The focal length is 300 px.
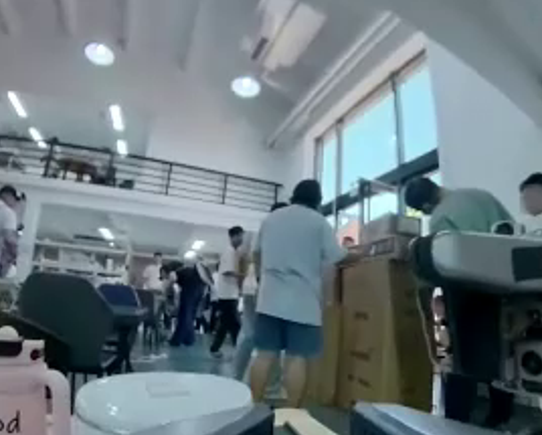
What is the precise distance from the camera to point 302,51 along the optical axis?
15.473 feet

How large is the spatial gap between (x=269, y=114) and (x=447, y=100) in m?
4.141

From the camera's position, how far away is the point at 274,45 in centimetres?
467.6

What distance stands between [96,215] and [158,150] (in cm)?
169.9

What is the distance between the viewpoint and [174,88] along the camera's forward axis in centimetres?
573.5

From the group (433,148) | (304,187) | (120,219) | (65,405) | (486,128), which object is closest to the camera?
(65,405)

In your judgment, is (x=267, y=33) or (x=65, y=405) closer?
(x=65, y=405)

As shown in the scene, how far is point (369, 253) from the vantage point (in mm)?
1944

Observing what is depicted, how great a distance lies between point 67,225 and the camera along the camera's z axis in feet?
17.167

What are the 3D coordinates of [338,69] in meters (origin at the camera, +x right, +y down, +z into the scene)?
(1.024, -2.358, 4.577)

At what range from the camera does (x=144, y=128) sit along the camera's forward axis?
5707 mm

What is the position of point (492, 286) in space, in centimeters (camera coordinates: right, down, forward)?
(12.0, 3.5, 13.8)

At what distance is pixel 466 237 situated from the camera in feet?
0.461

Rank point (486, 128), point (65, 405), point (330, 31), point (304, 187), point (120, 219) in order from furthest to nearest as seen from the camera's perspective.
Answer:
point (120, 219), point (330, 31), point (486, 128), point (304, 187), point (65, 405)

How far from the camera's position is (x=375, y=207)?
3.798 meters

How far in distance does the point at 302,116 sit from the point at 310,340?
500.4cm

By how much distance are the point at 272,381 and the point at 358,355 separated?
63.1cm

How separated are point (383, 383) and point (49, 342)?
1751 millimetres

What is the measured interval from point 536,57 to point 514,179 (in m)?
1.040

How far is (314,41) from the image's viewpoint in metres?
4.471

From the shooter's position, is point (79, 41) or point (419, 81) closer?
point (419, 81)

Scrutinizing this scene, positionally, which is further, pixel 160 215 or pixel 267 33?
pixel 160 215

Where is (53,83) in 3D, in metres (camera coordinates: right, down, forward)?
(-3.865, -2.423, 4.778)
